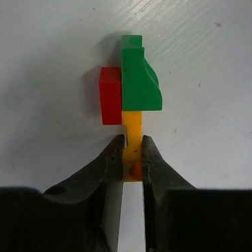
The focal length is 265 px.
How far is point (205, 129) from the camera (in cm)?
16.4
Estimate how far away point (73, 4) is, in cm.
11.9
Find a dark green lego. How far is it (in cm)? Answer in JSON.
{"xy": [140, 82], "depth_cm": 11.6}
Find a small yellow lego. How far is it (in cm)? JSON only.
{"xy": [133, 133], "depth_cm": 13.2}
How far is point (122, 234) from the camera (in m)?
0.107
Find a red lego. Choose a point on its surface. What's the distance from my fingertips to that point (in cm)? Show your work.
Where the fingertips would meet: at (133, 141), depth: about 14.9 cm
Red lego: at (111, 94), depth: about 11.9 cm
Forward = object depth - fingertip depth = 11.9 - 14.9 = -3.0 cm
Right of the fingertips: about -0.9 cm
Down from the fingertips: about -2.5 cm
Straight-line distance = sqrt(forward^2 + right^2 + down^2) = sqrt((-3.0)^2 + (-0.9)^2 + (-2.5)^2) = 4.0 cm
